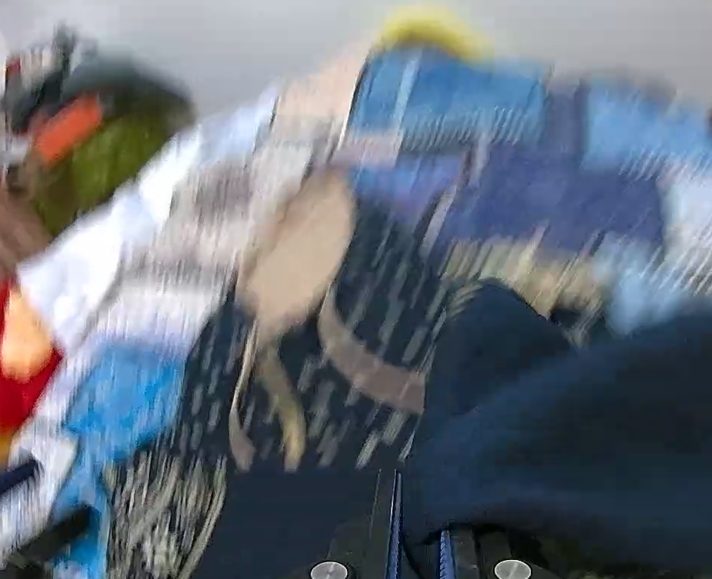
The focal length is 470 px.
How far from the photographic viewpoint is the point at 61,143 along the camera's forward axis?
1.230 m

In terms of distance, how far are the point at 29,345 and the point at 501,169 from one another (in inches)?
26.40

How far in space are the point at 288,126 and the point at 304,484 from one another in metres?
0.522

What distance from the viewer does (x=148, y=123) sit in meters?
1.584

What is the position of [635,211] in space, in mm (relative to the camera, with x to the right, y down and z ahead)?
(245, -78, 359)

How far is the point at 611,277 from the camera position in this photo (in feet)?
1.012

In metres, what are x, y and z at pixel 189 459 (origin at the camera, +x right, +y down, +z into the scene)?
(-0.147, 0.141, 0.366)

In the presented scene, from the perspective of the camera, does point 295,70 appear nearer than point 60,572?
No

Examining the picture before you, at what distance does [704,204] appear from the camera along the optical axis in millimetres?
334

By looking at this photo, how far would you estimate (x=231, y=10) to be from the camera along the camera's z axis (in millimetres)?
1290

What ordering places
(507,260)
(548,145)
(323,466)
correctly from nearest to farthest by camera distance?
1. (323,466)
2. (507,260)
3. (548,145)

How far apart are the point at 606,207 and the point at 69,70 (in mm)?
1710

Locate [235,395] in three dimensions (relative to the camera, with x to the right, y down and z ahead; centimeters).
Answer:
(-10.1, 8.4, 36.9)

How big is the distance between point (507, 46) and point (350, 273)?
114.9 cm

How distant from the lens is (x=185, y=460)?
0.367 m

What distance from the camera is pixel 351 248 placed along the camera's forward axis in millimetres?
407

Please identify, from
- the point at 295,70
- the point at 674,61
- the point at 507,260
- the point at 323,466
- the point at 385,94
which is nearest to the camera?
the point at 323,466

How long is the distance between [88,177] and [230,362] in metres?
1.322

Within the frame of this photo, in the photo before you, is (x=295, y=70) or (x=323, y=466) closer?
(x=323, y=466)

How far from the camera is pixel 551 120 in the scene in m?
0.509

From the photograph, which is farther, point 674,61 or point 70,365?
point 674,61

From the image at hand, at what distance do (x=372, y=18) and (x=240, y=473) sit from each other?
1.313 meters

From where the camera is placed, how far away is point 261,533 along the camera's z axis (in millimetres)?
289
